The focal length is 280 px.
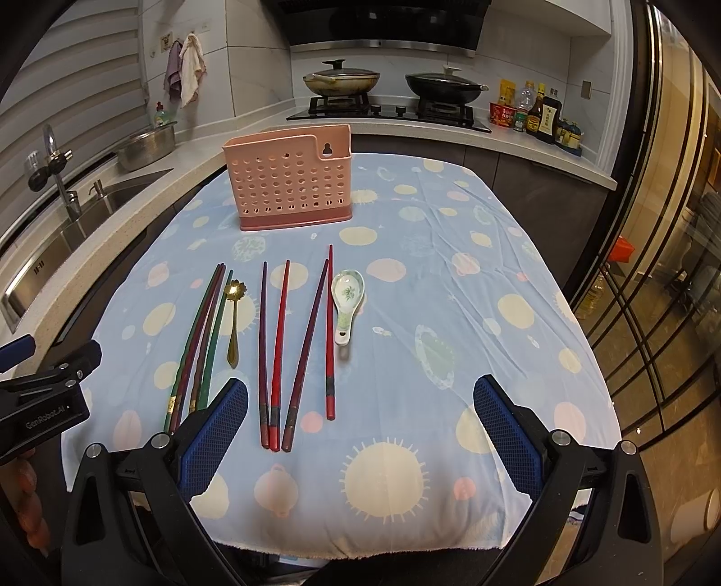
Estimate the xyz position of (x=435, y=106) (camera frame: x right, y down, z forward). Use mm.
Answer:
(300, -810, 913)

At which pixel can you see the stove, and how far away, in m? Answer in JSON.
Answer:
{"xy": [387, 108], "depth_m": 0.939}

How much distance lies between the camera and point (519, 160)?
29.54 inches

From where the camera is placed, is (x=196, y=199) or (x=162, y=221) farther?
(x=196, y=199)

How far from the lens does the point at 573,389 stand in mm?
228

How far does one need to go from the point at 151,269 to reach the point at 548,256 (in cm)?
131.3

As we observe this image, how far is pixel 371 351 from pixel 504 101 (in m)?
1.429

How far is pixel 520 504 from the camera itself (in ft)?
0.516

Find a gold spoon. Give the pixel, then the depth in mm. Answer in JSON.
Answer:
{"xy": [233, 316], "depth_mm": 298}

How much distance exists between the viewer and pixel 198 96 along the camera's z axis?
708mm

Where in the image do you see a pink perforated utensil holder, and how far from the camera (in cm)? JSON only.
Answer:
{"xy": [288, 180], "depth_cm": 37.5}

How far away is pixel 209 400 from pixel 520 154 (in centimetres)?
102.4

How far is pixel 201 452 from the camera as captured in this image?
2.69 inches

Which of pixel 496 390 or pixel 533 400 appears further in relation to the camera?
pixel 533 400

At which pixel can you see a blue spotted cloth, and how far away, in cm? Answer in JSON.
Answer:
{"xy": [450, 280], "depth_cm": 34.1}

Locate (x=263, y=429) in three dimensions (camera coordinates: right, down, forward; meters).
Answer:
(-0.084, 0.107, 0.210)

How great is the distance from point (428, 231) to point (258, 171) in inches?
10.74

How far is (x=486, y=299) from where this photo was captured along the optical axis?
320mm

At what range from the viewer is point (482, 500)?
0.546 ft

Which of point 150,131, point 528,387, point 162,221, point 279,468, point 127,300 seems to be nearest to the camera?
point 279,468

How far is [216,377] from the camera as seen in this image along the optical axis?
24.3 cm

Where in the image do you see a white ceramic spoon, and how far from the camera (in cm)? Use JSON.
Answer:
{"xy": [346, 300], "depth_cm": 31.6}
